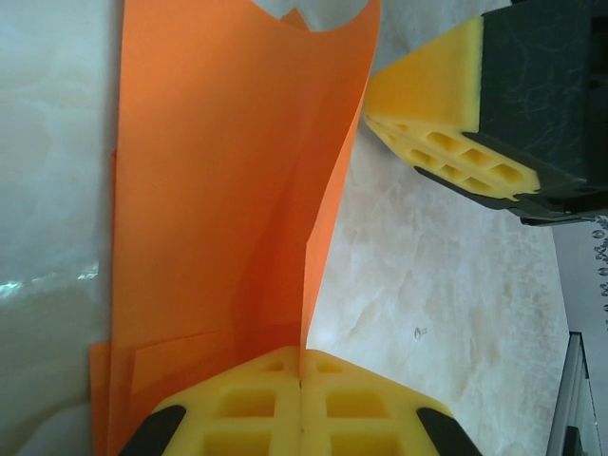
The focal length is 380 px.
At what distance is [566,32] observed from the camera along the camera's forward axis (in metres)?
0.094

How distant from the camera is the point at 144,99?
0.089m

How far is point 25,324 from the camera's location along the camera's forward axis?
0.221 ft

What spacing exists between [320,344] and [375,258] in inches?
1.91

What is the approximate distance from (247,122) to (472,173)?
7.5cm

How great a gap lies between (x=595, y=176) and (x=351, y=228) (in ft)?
0.254

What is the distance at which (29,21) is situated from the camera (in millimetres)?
73

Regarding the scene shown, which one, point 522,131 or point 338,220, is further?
point 338,220

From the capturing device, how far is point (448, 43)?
3.84 inches

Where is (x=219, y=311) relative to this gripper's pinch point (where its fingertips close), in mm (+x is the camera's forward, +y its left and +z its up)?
(8, 22, 13)

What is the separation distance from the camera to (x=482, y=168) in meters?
0.114

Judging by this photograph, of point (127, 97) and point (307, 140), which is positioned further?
point (307, 140)

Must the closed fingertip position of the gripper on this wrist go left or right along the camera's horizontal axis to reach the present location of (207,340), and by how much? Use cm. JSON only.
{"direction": "left", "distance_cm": 2.4}

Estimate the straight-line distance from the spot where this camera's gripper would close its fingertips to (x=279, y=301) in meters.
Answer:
0.025

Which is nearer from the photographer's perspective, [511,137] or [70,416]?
[70,416]

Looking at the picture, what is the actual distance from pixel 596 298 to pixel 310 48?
0.670 metres

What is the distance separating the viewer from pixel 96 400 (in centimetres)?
7.5

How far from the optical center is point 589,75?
0.097m

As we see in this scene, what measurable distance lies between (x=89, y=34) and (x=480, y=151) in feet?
0.348

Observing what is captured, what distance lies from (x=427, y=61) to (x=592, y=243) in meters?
0.627

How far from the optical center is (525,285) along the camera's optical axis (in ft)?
1.179

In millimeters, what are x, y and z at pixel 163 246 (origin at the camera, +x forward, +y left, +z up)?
(91, 33, -4)

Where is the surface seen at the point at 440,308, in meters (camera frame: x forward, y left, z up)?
(0.202, -0.077, -0.042)

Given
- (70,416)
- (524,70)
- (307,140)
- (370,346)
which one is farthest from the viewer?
(370,346)

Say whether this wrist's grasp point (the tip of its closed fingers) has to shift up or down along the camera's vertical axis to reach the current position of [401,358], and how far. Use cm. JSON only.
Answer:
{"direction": "down", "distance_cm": 2.2}

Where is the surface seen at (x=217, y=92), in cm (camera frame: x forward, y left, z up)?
(10.5, 2.3, 3.9)

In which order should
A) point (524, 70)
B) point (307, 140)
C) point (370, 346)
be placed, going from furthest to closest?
point (370, 346) → point (307, 140) → point (524, 70)
